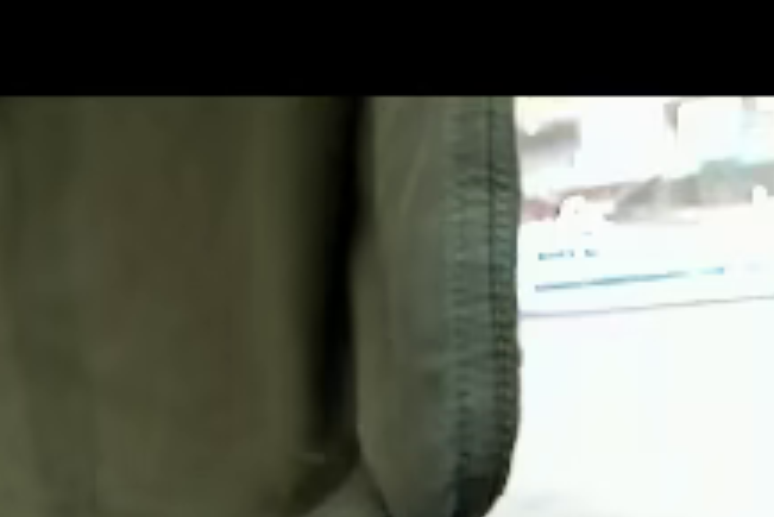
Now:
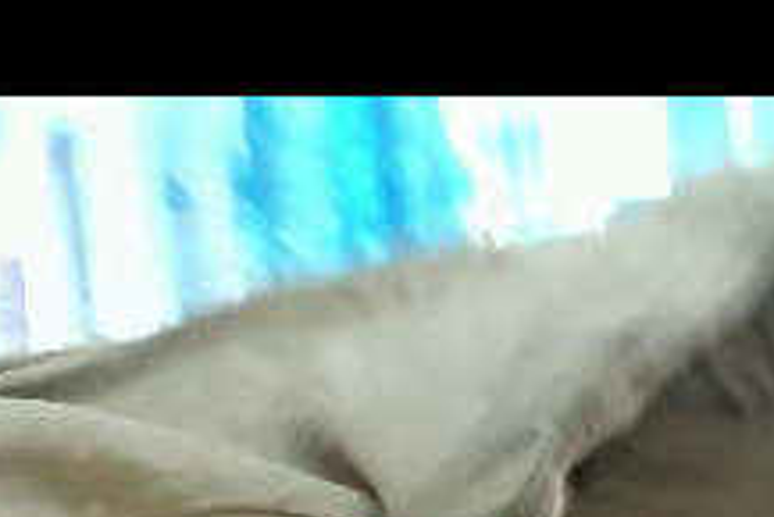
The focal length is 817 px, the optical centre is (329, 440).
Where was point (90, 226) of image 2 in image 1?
out of view
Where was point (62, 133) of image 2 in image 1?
out of view
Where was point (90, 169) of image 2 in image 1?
out of view
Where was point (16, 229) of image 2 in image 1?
out of view
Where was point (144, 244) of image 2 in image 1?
out of view
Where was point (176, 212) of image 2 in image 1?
out of view
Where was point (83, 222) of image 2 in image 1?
out of view
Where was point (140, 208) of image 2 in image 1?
out of view
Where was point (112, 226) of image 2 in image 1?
out of view
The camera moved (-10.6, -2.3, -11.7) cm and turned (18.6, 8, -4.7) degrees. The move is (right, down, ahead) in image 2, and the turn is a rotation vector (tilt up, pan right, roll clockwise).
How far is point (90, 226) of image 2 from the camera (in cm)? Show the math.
In image 1: out of view, so can't triangulate
Depth by eye ~ 51.3 cm
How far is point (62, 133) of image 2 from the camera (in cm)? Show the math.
In image 1: out of view, so can't triangulate
Depth by eye ~ 52.0 cm
